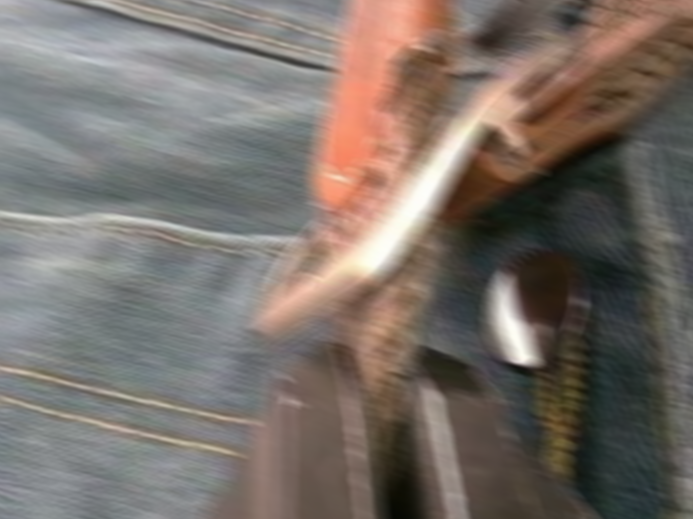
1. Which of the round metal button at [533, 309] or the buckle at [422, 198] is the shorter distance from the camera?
The buckle.
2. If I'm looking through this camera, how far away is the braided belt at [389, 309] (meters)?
0.084 meters.
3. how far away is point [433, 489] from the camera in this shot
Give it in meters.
0.069 meters.
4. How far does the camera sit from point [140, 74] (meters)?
0.199 meters.
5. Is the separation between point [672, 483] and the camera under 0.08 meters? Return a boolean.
False
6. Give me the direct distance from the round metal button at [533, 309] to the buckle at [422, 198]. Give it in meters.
0.039 meters.
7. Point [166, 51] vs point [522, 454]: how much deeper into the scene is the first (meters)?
0.133 meters.
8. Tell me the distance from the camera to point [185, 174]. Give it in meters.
0.174 meters.
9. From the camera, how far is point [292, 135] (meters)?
0.176 meters.
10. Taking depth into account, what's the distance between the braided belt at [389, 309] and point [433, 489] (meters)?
0.021 meters.
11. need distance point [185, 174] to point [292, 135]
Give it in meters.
0.023 meters.
